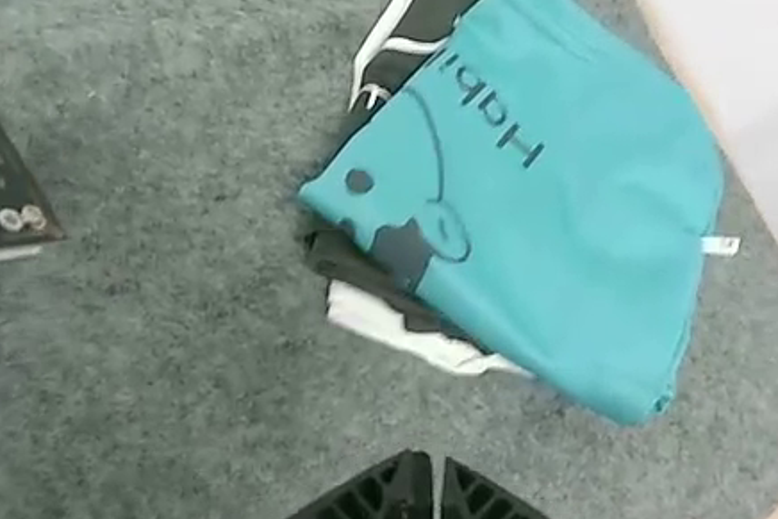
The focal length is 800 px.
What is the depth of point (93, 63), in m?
0.293
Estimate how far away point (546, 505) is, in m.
0.331
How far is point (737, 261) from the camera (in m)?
0.452
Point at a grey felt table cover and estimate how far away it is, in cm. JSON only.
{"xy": [168, 378], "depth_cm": 26.8}
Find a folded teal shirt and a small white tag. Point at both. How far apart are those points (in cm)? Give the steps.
Folded teal shirt: at (559, 218), depth ~ 31.0 cm
Small white tag: at (720, 247), depth ~ 32.3 cm
Difference in the image plane ~ 6.6 cm
Depth difference = 32.3 - 31.0 = 1.3 cm
Distance = sqrt(difference in the image plane**2 + depth difference**2) = sqrt(6.6**2 + 1.3**2) = 6.7 cm
